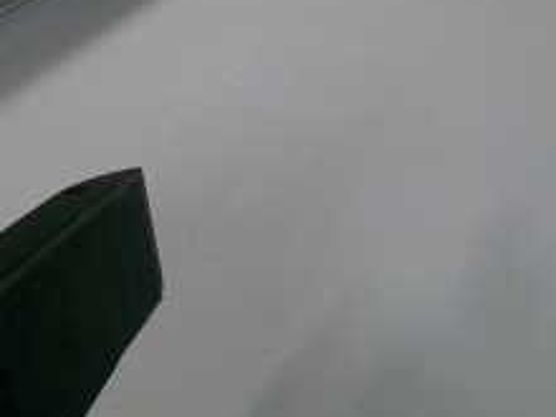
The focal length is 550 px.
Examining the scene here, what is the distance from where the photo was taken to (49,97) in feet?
0.678

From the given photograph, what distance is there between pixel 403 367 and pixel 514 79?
108 millimetres

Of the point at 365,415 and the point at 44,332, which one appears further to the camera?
the point at 365,415

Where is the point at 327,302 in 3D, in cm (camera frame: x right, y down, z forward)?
(1.4, 2.5, 14.7)

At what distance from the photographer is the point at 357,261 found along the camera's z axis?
0.152m

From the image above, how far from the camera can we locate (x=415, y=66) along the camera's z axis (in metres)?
0.189

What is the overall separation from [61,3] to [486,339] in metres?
0.206

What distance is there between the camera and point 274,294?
151mm

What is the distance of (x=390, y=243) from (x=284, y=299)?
0.033m

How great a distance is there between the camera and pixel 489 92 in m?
0.178

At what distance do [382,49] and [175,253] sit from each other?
4.04 inches

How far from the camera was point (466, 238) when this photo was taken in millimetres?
150

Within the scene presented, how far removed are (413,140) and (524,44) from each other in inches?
2.43

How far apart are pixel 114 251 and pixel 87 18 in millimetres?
167

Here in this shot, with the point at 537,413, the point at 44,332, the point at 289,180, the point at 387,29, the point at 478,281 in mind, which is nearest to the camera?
the point at 44,332

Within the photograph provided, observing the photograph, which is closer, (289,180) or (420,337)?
(420,337)

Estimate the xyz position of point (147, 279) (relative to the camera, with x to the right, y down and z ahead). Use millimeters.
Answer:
(-22, 12, 99)

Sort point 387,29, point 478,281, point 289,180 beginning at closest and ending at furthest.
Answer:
point 478,281
point 289,180
point 387,29

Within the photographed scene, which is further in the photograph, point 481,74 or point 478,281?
point 481,74

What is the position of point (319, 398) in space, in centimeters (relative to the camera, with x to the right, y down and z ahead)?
(1.0, 4.6, 13.4)

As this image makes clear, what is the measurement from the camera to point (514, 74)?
0.592 feet

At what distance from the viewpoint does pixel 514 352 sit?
0.131m

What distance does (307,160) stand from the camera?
0.571ft
